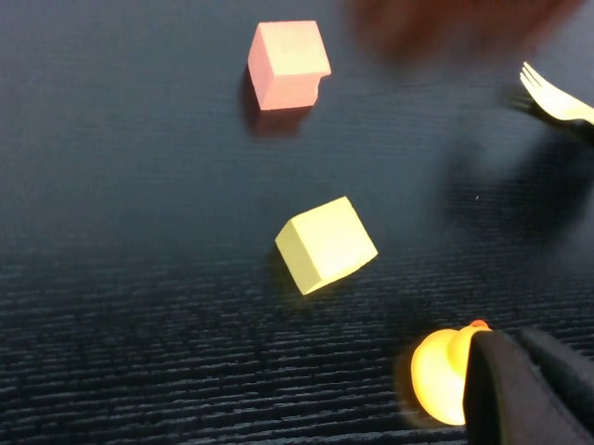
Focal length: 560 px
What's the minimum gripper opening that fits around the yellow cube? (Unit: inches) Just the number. 1.9
